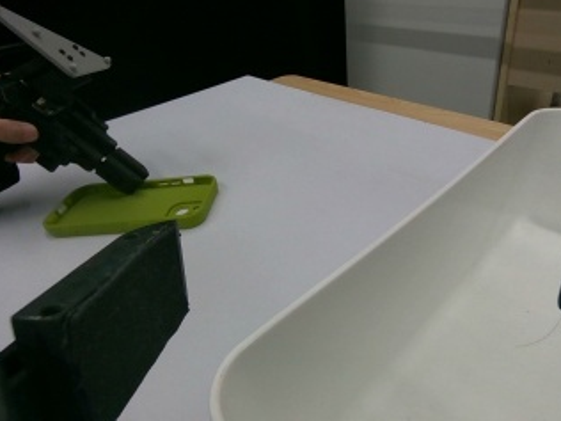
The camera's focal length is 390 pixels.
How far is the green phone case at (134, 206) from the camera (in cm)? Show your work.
Physical size ≈ 16.1 cm
Endpoints: (47, 214), (214, 200)
Apparent size = √((214 − 47)² + (214 − 200)²) = 168 px
Distance from the camera = focal length × physical size / apparent size = 390 × 16.1 / 168 = 37.4 cm
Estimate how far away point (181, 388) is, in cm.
21.7
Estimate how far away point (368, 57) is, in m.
1.79
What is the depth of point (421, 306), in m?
0.22
